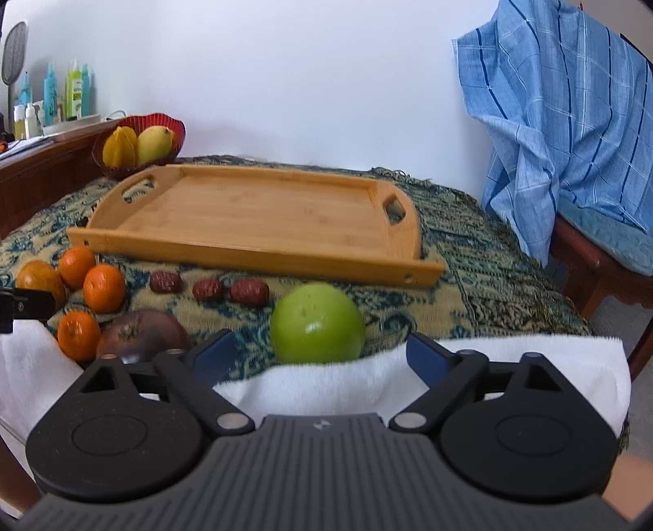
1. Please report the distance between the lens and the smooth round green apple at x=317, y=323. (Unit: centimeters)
16.0 cm.
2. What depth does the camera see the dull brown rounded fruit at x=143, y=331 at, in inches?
5.7 in.
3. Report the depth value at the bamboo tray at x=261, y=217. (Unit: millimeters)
337 mm.
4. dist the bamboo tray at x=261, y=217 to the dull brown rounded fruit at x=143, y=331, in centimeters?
21.3 cm.
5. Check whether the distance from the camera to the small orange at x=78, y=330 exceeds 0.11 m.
Yes.
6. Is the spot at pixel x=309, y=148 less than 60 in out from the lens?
Yes.
